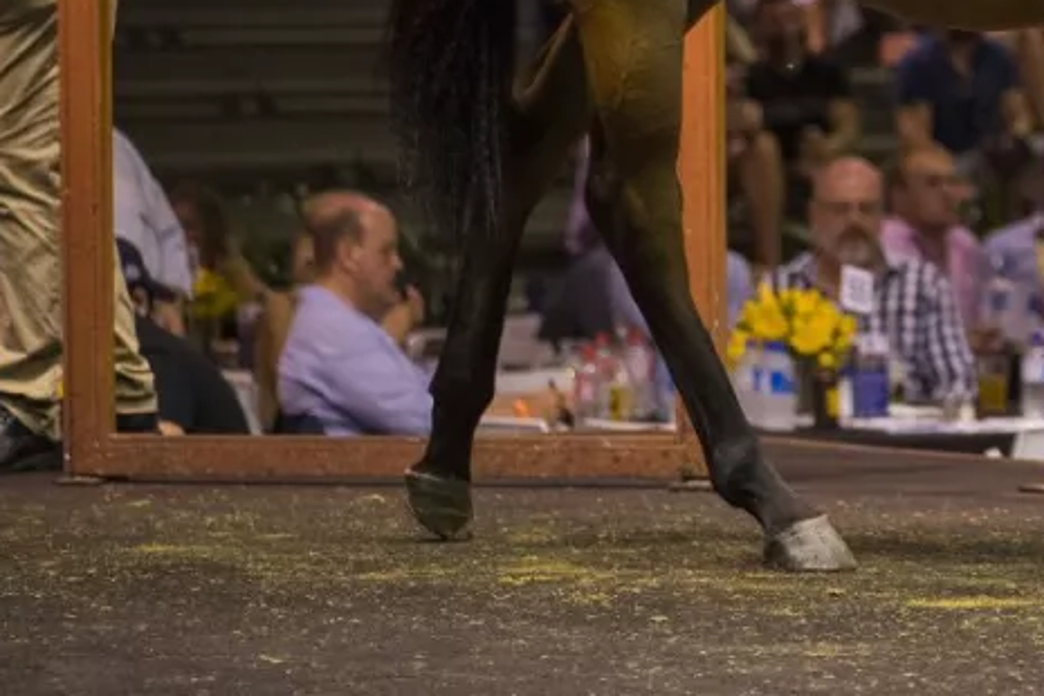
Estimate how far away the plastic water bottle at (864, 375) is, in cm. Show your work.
Edge pixels: (868, 331), (867, 419)
Physical span ≈ 22.4 cm
Apparent span = √((868 - 867)² + (419 - 331)²) = 88 px
Focal length ≈ 7100 px
Distance = focal length × physical span / apparent span = 7100 × 22.4 / 88 = 1807.3 cm
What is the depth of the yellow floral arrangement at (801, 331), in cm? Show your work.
Edge pixels: (739, 317), (857, 333)
Physical span ≈ 29.3 cm
Apparent span = √((857 - 739)² + (333 - 317)²) = 119 px
Distance = focal length × physical span / apparent span = 7100 × 29.3 / 119 = 1748.2 cm
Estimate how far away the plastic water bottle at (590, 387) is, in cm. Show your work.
Edge pixels: (592, 341), (592, 422)
Physical span ≈ 19.8 cm
Apparent span = 422 - 341 = 81 px
Distance = focal length × physical span / apparent span = 7100 × 19.8 / 81 = 1735.6 cm
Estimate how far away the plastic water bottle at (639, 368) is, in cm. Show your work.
Edge pixels: (635, 328), (650, 420)
Physical span ≈ 23.4 cm
Apparent span = √((650 - 635)² + (420 - 328)²) = 93 px
Distance = focal length × physical span / apparent span = 7100 × 23.4 / 93 = 1786.5 cm
